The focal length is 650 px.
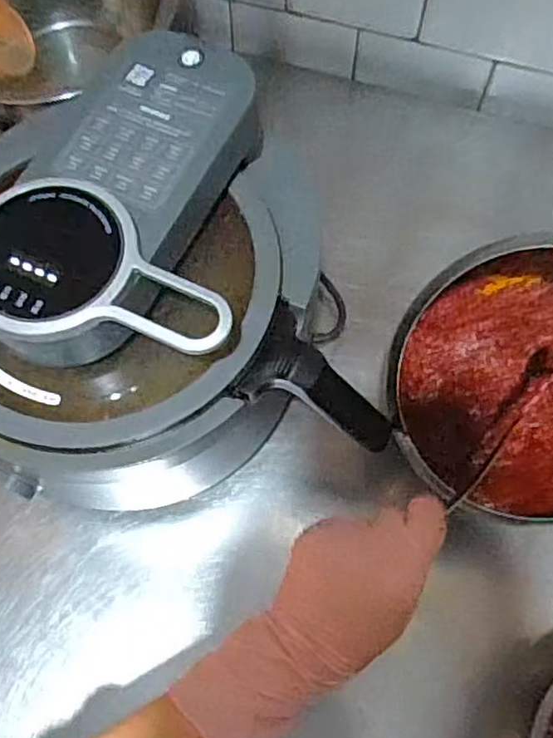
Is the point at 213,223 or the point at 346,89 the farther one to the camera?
the point at 346,89

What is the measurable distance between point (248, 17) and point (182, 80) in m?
0.379

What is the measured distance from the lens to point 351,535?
0.393 m

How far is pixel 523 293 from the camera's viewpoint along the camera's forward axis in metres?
0.560

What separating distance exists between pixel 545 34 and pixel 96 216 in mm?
534

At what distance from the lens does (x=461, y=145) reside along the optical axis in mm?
838

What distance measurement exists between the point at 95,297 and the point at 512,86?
57.9cm

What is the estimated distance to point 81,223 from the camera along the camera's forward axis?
432 millimetres

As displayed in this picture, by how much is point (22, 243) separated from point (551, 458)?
421mm

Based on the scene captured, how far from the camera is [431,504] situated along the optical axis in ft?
1.327

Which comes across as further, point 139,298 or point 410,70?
point 410,70

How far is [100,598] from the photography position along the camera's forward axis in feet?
1.833

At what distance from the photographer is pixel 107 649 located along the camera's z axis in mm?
543

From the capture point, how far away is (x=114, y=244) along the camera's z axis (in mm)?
426

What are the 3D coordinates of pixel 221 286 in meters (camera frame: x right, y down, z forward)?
(-0.042, -0.062, 0.499)

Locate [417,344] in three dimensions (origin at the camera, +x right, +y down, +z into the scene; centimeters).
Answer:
(11.7, -1.9, 55.1)

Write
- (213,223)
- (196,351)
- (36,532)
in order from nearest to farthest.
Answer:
1. (196,351)
2. (213,223)
3. (36,532)

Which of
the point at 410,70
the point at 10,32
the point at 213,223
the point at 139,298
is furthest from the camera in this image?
the point at 410,70

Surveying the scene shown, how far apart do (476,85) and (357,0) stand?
0.161m

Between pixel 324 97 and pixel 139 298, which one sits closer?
pixel 139 298

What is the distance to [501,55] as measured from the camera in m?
0.743

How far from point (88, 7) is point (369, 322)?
1.529ft

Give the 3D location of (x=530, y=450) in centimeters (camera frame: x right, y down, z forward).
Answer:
(20.1, 6.6, 52.2)
